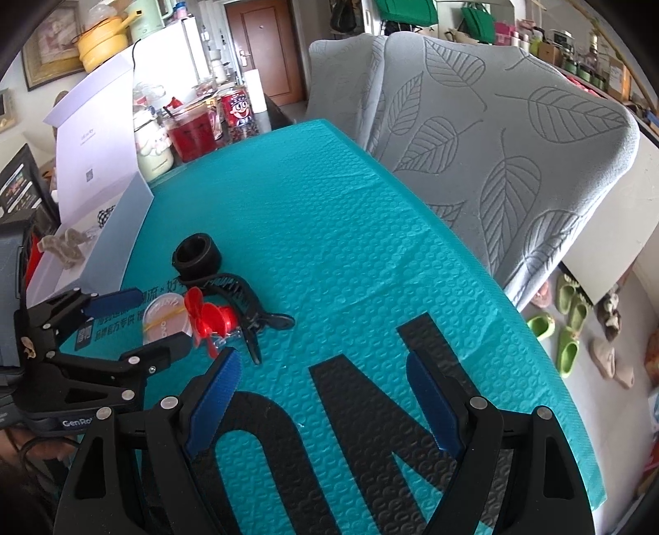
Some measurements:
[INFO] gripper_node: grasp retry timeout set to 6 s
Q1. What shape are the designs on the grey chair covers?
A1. Leaf-shaped

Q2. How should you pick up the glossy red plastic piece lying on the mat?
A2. Gently, without squeezing hard

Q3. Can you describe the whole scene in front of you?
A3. A teal textured mat with big black lettering covers a table, with a few small black and red plastic items and an open white box on it. Chairs with leaf-patterned grey covers stand beside it, and several pairs of shoes are on the floor. A brown door and cluttered shelves are in the background.

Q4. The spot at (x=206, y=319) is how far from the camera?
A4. 14.6 cm

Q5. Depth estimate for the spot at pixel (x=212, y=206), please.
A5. 27.1 cm

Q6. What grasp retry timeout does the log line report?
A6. The grasp retry timeout is set to 6 s.

